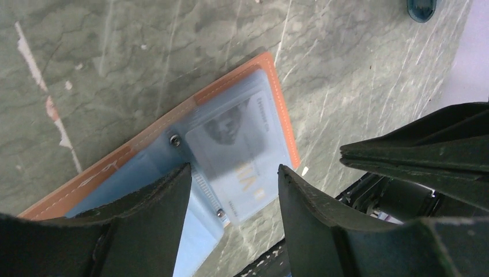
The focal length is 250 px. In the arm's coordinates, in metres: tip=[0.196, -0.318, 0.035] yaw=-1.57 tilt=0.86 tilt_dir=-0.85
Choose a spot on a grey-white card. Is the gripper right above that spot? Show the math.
Grey-white card: pixel (236, 152)
Spot straight below the gripper: (225, 164)
Gap right in the picture ≈ 0.007 m
Gap up in the picture ≈ 0.006 m
Picture right, in the arm's axes = (cos(yaw), sin(yaw)) = (cos(-1.57), sin(-1.57)) = (0.001, -1.000)
Picture up, in the arm's axes = (-sin(yaw), cos(yaw)) = (1.000, 0.001)
Move = gap right × picture right + gap up × picture up = 0.007 × (0.001, -1.000) + 0.006 × (1.000, 0.001) = (0.006, -0.007) m
Goal = tip + move = (0.196, -0.318) + (0.006, -0.007) = (0.202, -0.325) m
Length of the move = √(0.006² + (-0.007)²) = 0.009 m
Lined up (within 0.02 m)? 0.009 < 0.02, so yes
